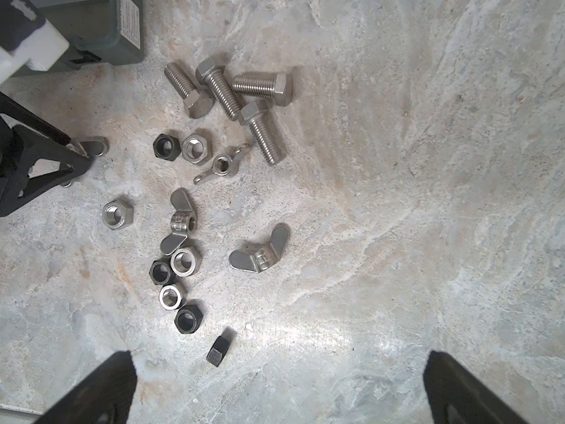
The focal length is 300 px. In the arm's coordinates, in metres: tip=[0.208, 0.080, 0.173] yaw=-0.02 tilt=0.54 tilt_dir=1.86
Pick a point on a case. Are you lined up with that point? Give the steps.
Case: pixel (130, 4)
Spot straight below the gripper: (309, 271)
Error right in the image: about -0.150 m
Error up in the image: about 0.216 m
Image right, in the arm's axes = (cos(yaw), sin(yaw)) = (cos(-0.02), sin(-0.02)) = (1.000, -0.020)
Image up, in the arm's axes = (-sin(yaw), cos(yaw)) = (0.020, 1.000)
Move = error right * image right + error up * image up = -0.150 * (1.000, -0.020) + 0.216 * (0.020, 1.000) = (-0.146, 0.219) m
Target = tip + move = (0.208, 0.080) + (-0.146, 0.219) = (0.062, 0.299) m
Length of the move = sqrt((-0.146)^2 + 0.219^2) = 0.263 m
Lined up (within 0.02 m)? 0.263 >= 0.02, so no
